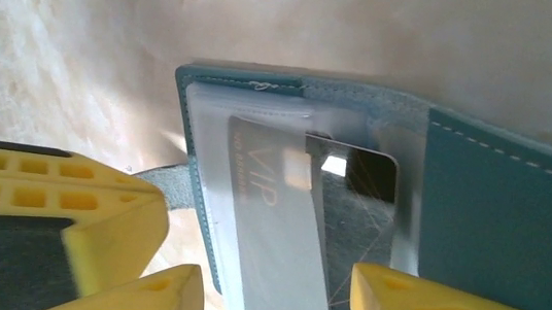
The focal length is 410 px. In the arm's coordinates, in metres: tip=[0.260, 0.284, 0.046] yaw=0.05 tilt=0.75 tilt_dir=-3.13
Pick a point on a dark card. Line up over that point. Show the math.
Dark card: at (368, 188)
Spot straight below the gripper: (337, 234)
Gap right in the picture ~ 0.007 m
Gap up in the picture ~ 0.018 m
Picture right, in the arm's axes = (cos(yaw), sin(yaw)) = (cos(0.05), sin(0.05)) = (0.999, 0.050)
Picture up, in the arm's axes = (-sin(yaw), cos(yaw)) = (-0.050, 0.999)
Move = gap right * picture right + gap up * picture up = 0.007 * (0.999, 0.050) + 0.018 * (-0.050, 0.999) = (0.006, 0.018) m
Goal = tip + move = (0.260, 0.284) + (0.006, 0.018) = (0.266, 0.302) m
Length of the move = sqrt(0.006**2 + 0.018**2) = 0.019 m
Already lined up (within 0.02 m)? 0.019 < 0.02, so yes
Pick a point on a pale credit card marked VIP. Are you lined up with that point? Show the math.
Pale credit card marked VIP: at (275, 261)
Spot straight below the gripper: (337, 234)
Gap right in the picture ~ -0.022 m
Gap up in the picture ~ -0.022 m
Picture right, in the arm's axes = (cos(yaw), sin(yaw)) = (cos(0.05), sin(0.05)) = (0.999, 0.050)
Picture up, in the arm's axes = (-sin(yaw), cos(yaw)) = (-0.050, 0.999)
Move = gap right * picture right + gap up * picture up = -0.022 * (0.999, 0.050) + (-0.022) * (-0.050, 0.999) = (-0.021, -0.023) m
Goal = tip + move = (0.260, 0.284) + (-0.021, -0.023) = (0.239, 0.261) m
Length of the move = sqrt((-0.021)**2 + (-0.023)**2) = 0.031 m
Lined up (within 0.02 m)? 0.031 >= 0.02, so no
